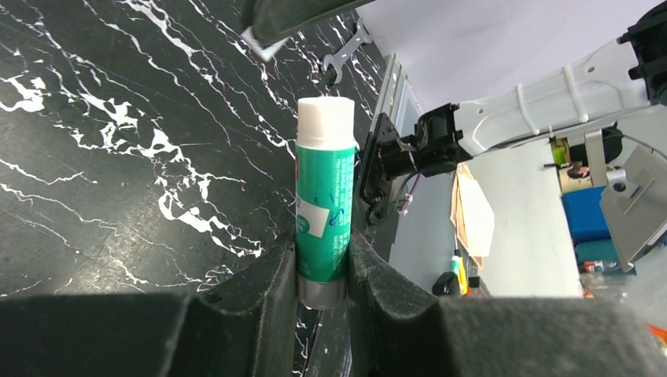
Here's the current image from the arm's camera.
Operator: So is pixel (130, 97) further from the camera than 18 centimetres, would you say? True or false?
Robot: True
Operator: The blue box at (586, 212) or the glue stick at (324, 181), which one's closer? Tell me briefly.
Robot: That would be the glue stick.
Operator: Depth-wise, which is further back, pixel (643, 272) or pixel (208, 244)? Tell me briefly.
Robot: Pixel (643, 272) is the more distant one.
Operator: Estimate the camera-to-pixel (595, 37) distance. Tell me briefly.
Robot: I'd say 61.1 centimetres.
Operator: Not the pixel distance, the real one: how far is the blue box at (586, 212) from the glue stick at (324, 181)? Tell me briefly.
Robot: Estimated: 274.6 centimetres.
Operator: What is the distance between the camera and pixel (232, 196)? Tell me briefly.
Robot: Approximately 32.0 centimetres.
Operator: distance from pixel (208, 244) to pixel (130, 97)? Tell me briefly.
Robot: Around 13.2 centimetres, point to point.
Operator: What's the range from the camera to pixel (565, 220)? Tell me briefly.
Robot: About 232.6 centimetres.
